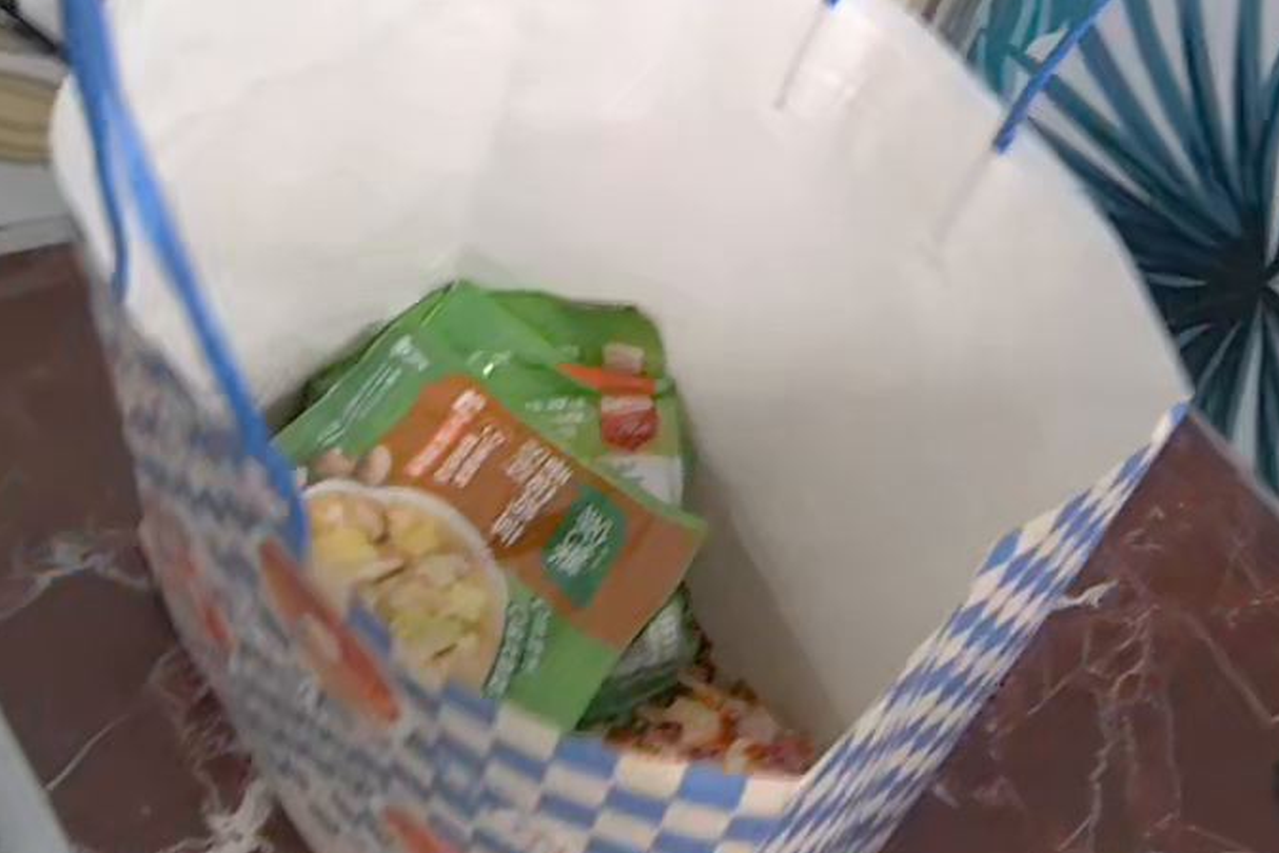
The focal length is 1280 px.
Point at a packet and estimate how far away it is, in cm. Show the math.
Location: (484, 530)
Endpoints: (339, 367), (656, 619)
Apparent size = √((656 − 339)² + (619 − 367)²) = 405 px
Physical size ≈ 15.8 cm
Depth = focal length × physical size / apparent size = 1280 × 15.8 / 405 = 49.9 cm
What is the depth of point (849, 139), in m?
0.431
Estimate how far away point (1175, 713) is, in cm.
59.0
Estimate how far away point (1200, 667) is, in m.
0.610
